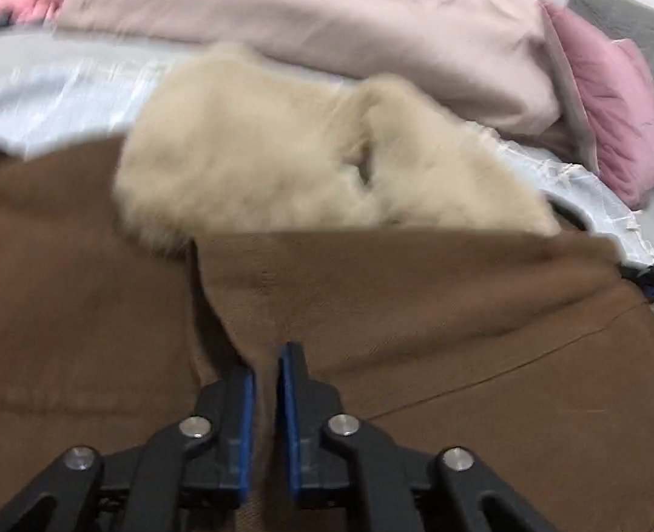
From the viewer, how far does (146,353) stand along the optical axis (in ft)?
0.360

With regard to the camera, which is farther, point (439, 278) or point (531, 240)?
point (531, 240)

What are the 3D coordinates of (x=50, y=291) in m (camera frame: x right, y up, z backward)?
(-0.097, -0.009, -0.106)

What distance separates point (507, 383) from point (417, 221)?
88 millimetres

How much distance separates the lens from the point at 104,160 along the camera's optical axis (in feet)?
0.467

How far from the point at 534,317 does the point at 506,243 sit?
0.042 meters

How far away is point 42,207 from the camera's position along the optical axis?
0.406 ft

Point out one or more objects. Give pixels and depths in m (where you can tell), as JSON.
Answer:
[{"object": "beige quilt", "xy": [312, 13], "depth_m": 0.397}, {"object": "brown coat", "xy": [9, 335], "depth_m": 0.091}, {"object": "pink pillow", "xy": [616, 122]}]

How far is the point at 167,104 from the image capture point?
0.479 ft

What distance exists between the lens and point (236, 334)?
10.7 centimetres

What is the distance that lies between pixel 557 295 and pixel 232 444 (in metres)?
0.199

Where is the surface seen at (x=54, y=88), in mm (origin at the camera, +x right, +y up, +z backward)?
(-220, 152, -225)

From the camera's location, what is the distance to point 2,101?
0.190 m

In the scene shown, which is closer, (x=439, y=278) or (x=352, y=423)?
(x=352, y=423)

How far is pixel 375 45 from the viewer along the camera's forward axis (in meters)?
0.417

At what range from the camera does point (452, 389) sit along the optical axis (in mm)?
131

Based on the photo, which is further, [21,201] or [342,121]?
[342,121]

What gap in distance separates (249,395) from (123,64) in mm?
361
